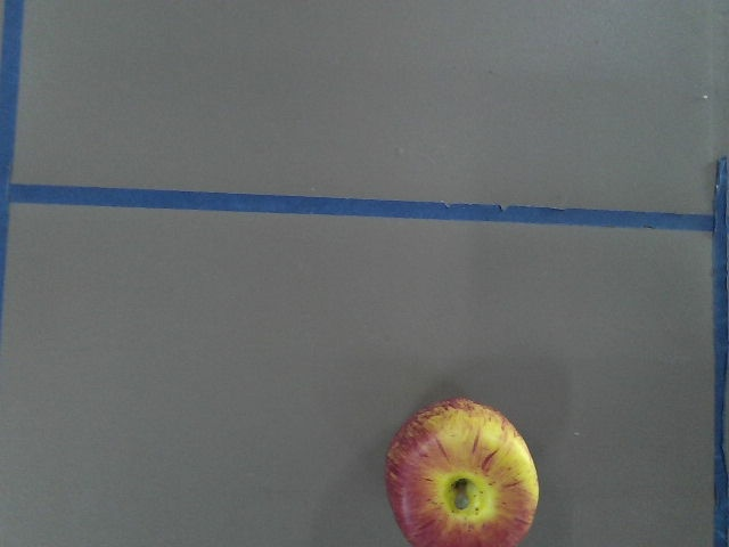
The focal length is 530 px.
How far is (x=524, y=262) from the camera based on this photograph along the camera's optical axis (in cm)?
29.6

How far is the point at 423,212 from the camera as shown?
0.291 m

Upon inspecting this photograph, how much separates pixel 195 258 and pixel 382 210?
10.3cm

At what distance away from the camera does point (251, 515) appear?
27.6 centimetres

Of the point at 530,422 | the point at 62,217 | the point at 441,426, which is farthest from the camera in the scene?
the point at 530,422

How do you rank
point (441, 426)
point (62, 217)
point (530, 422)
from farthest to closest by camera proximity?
1. point (530, 422)
2. point (62, 217)
3. point (441, 426)

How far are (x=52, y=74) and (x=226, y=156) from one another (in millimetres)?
98

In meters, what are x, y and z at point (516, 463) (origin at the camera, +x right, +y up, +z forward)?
(0.066, -0.082, 0.230)

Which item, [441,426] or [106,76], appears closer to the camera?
[441,426]

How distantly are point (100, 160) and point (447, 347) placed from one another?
0.208 meters

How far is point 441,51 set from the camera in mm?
295

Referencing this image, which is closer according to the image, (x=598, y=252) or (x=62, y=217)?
(x=62, y=217)

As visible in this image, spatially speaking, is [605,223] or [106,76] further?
[605,223]

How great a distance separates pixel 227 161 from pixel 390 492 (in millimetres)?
185

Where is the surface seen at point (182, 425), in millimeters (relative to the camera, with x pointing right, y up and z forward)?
(-94, -78, 275)

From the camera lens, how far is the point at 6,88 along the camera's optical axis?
0.890 feet

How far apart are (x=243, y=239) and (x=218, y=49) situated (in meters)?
0.103

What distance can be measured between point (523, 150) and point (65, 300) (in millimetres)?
258

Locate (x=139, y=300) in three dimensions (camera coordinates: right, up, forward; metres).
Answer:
(-0.117, -0.013, 0.274)

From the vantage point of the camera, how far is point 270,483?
0.912 feet

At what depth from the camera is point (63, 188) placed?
0.894 feet

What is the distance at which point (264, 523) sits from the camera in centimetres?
27.7

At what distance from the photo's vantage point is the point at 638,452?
29.9 centimetres
